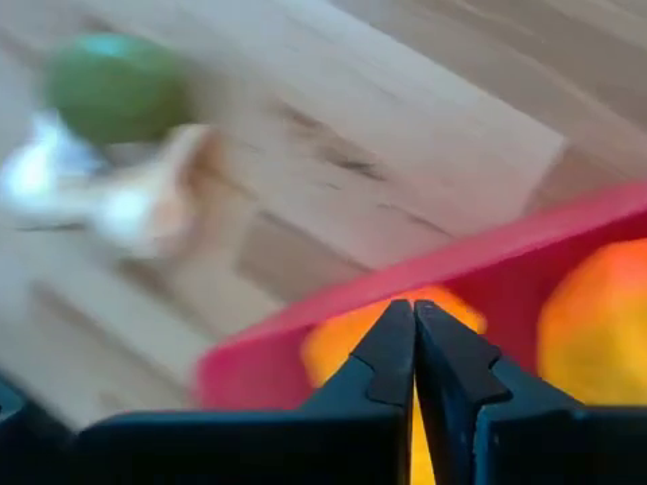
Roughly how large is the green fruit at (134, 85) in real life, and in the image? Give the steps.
Physical size: about 5.4 cm
Opposite edges: (46, 93), (183, 82)
Size in pixels = sqrt((183 - 46)^2 + (93 - 82)^2) = 137 px
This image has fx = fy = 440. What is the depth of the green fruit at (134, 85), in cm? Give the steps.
Depth = focal length * physical size / size in pixels = 440 * 5.4 / 137 = 17.3 cm
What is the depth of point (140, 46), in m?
0.18
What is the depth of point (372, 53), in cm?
17.4
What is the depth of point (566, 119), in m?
0.16
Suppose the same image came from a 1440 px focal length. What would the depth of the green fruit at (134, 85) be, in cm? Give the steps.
Depth = focal length * physical size / size in pixels = 1440 * 5.4 / 137 = 56.8 cm
